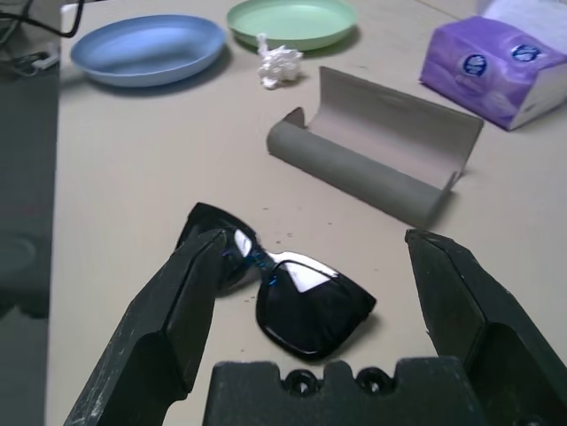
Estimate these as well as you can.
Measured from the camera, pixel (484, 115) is 35.0 cm away.
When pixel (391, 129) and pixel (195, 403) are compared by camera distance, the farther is pixel (391, 129).
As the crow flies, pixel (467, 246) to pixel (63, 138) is 35.5 cm.
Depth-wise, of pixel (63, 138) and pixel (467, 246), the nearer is pixel (467, 246).
